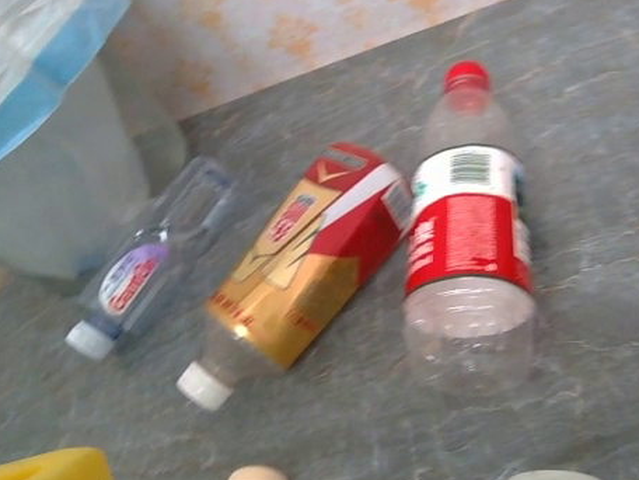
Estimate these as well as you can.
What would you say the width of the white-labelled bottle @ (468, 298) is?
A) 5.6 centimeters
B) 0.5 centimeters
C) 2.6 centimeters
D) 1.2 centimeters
A) 5.6 centimeters

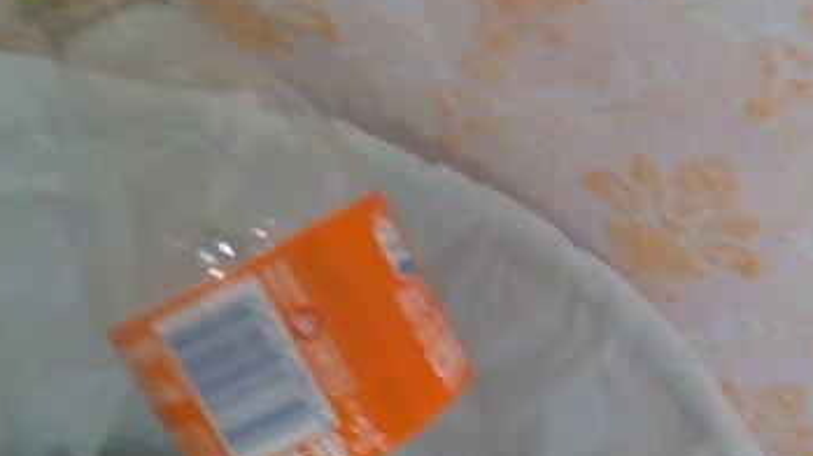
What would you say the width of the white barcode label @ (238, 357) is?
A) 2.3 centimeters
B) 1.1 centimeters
A) 2.3 centimeters

